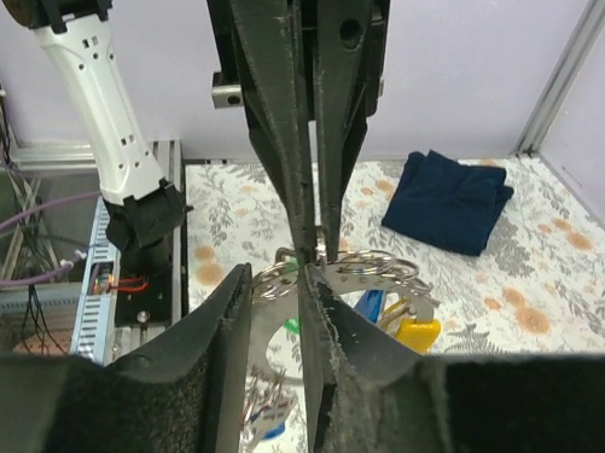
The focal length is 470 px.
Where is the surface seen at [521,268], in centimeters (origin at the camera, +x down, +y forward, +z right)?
(6.4, 74.0, 33.4)

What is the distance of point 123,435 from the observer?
0.123 feet

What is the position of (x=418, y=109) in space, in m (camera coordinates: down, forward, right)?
(-0.228, 0.923, 0.224)

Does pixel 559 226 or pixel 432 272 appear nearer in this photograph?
pixel 432 272

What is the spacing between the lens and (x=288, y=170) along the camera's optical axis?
0.170 meters

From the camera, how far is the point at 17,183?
2.557 feet

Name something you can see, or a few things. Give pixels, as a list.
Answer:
- blue key [372, 305]
- yellow key [417, 334]
- keyring [372, 268]

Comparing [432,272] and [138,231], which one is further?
[432,272]

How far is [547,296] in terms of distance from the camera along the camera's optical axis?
70.5 cm

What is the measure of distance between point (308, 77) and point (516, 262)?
674mm

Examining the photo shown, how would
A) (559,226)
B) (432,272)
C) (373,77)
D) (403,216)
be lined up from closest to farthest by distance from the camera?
(373,77) → (432,272) → (403,216) → (559,226)

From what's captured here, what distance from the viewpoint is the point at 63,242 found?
2.246 feet

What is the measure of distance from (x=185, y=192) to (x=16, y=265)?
0.901 ft

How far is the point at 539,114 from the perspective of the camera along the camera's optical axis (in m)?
0.971

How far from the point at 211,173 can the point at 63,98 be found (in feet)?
0.913

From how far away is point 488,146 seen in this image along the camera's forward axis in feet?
3.354

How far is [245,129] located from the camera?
0.881m

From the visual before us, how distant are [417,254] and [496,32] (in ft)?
1.424
